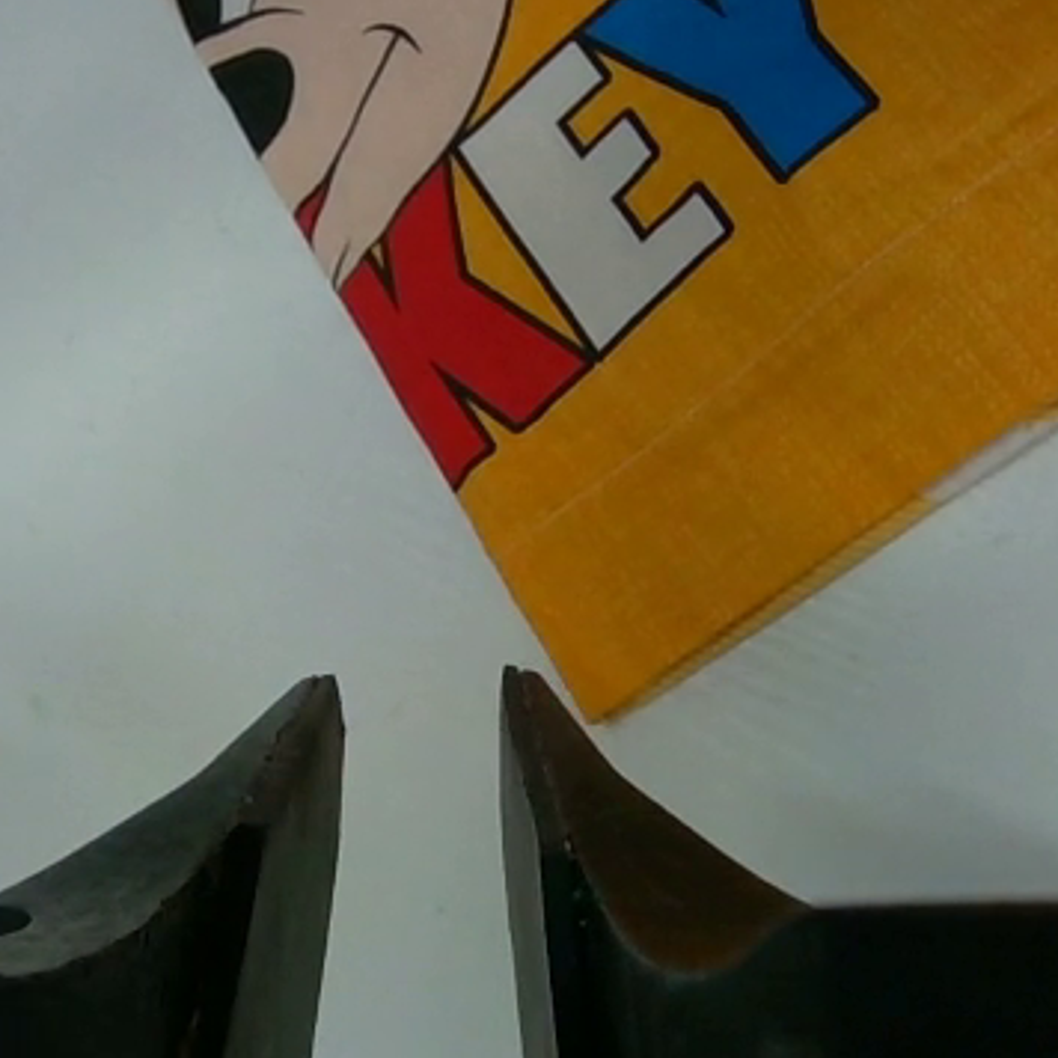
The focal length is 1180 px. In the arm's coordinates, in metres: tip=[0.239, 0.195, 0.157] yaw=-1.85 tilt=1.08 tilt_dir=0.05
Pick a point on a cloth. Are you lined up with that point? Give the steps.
Cloth: at (741, 176)
Spot straight below the gripper: (747, 693)
Gap right in the image ≈ 0.006 m
Gap up in the image ≈ 0.115 m
Image right, in the arm's axes = (cos(yaw), sin(yaw)) = (cos(-1.85), sin(-1.85)) = (-0.276, -0.961)
Image up, in the arm's axes = (-sin(yaw), cos(yaw)) = (0.961, -0.276)
Move = gap right × image right + gap up × image up = 0.006 × (-0.276, -0.961) + 0.115 × (0.961, -0.276) = (0.109, -0.038) m
Target = tip + move = (0.239, 0.195) + (0.109, -0.038) = (0.348, 0.157) m
Distance to move = √(0.109² + (-0.038)²) = 0.115 m
Lined up (within 0.02 m)? 0.115 ≥ 0.02, so no
